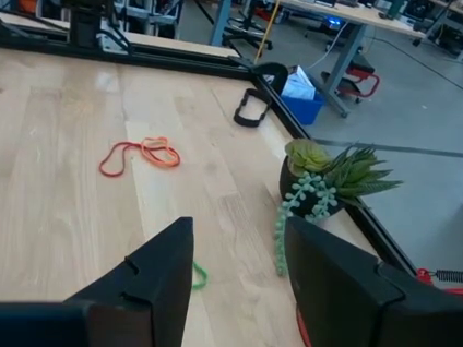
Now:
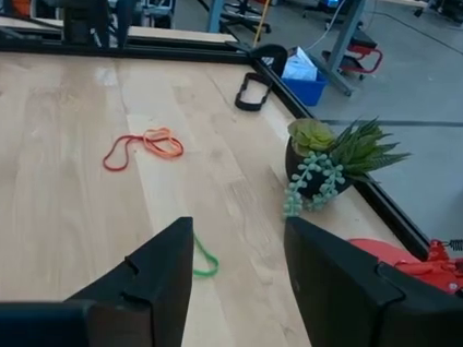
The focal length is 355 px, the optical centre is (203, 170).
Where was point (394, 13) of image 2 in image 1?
[394, 41]
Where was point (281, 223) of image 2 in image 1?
[272, 240]
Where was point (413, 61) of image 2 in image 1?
[409, 89]
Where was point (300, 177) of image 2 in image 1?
[294, 196]
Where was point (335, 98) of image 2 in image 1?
[331, 119]
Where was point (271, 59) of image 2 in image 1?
[271, 77]
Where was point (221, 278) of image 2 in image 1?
[209, 292]
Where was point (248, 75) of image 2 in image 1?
[248, 91]
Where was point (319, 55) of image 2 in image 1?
[318, 75]
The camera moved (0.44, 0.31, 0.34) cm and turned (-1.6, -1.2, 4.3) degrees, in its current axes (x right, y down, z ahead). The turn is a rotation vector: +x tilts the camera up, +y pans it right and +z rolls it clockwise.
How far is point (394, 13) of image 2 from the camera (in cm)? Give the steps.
In image 1: (394, 41)
Lens distortion: small
With the camera's turn undone = (394, 41) rotated by (1.6, 1.2, -4.3) degrees = (395, 13)
Shift in x = 395 - 394 = 1 px, too small to triangulate
Estimated depth ≈ 519.0 cm
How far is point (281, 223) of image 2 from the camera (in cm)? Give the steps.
In image 1: (272, 240)
Lens distortion: small
With the camera's turn undone = (272, 240) rotated by (1.6, 1.2, -4.3) degrees = (284, 224)
Shift in x = 284 - 281 = 3 px, too small to triangulate
Estimated depth ≈ 41.8 cm
